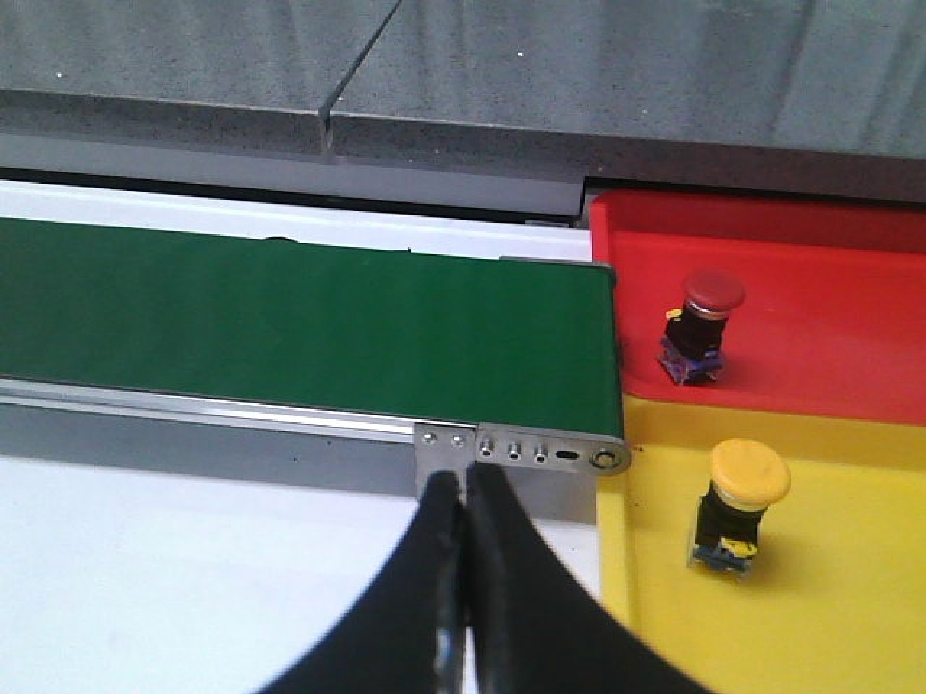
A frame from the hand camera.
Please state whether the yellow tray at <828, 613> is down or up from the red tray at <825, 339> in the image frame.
down
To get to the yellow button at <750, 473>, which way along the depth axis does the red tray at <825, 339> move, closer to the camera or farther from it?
closer
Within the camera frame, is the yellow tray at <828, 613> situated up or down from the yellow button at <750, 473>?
down
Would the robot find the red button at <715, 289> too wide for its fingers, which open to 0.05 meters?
No.
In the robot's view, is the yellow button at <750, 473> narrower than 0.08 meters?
Yes.
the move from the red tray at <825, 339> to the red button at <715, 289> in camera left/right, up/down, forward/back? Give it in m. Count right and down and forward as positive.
-0.109, -0.032, -0.080
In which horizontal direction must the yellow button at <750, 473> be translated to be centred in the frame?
left
